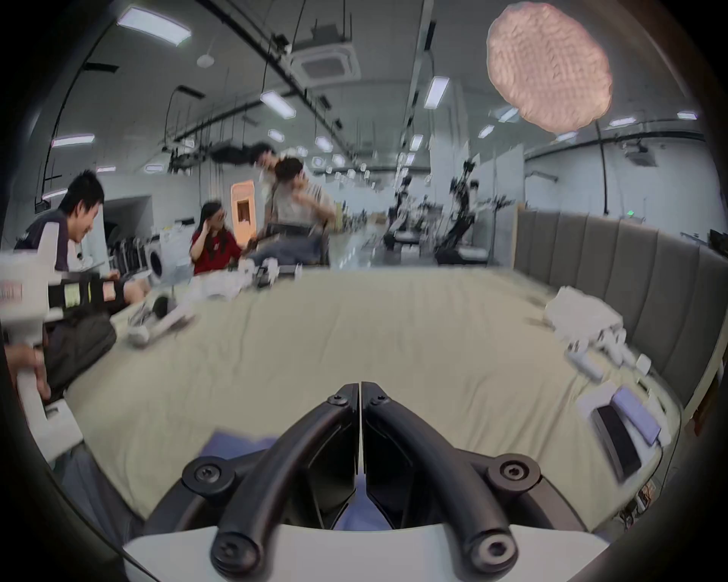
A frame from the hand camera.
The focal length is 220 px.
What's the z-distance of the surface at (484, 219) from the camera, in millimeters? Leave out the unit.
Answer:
3387
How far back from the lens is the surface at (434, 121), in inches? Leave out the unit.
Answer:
181.4
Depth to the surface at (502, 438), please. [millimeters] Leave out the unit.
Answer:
214
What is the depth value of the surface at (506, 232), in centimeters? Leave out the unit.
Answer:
262.5
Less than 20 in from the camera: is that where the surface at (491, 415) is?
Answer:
Yes
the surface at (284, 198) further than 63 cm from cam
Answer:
Yes
